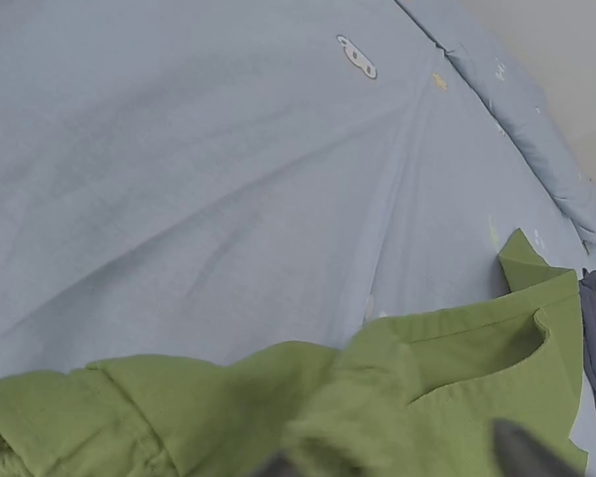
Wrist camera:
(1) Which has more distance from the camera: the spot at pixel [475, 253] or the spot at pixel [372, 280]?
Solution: spot at pixel [475, 253]
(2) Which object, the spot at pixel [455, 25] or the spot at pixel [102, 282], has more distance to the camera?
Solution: spot at pixel [455, 25]
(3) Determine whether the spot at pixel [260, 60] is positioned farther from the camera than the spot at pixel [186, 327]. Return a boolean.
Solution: True
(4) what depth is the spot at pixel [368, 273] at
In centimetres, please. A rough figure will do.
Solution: 20
